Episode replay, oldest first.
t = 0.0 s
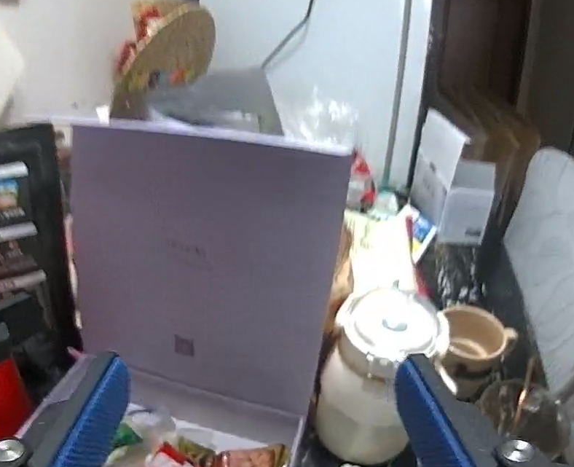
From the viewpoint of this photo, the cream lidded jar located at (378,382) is 324 millimetres away.
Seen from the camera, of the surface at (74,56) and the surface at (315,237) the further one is the surface at (74,56).
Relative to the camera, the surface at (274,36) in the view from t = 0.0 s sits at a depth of 906 millimetres.
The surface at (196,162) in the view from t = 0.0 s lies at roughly 308 millimetres from the camera.
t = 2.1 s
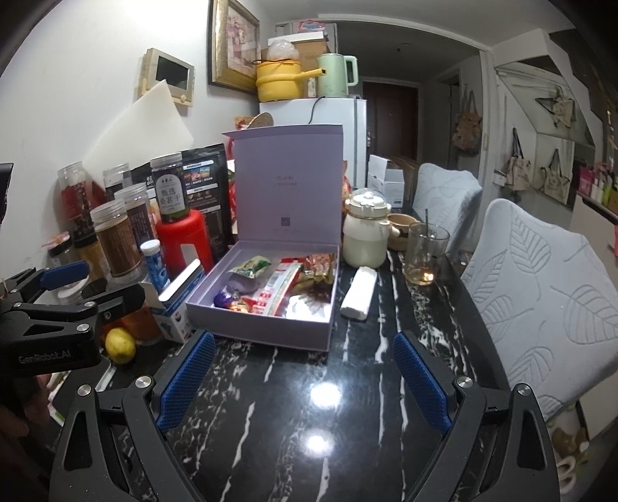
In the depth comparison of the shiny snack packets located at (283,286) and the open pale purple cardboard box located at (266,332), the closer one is the open pale purple cardboard box.
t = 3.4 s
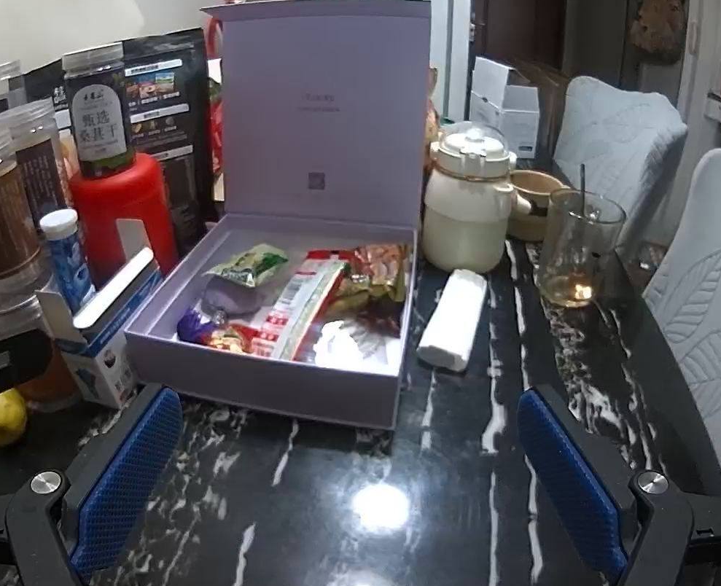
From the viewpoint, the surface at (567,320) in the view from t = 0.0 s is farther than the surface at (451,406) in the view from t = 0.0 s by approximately 424 millimetres.
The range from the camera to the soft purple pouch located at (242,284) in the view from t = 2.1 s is 427 millimetres.
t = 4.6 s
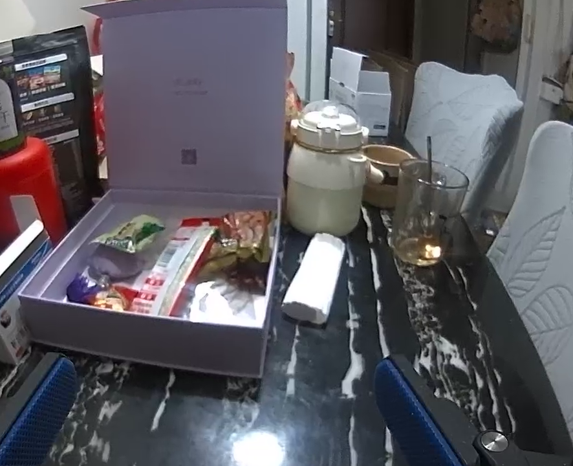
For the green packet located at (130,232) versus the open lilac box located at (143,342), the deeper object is the green packet.
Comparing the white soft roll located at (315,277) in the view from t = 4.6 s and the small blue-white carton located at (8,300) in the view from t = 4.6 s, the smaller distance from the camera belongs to the small blue-white carton.
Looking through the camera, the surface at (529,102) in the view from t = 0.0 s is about 3183 millimetres away.
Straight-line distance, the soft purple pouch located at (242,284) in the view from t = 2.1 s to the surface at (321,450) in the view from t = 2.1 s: 310 millimetres.
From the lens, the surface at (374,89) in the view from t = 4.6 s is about 855 millimetres away.
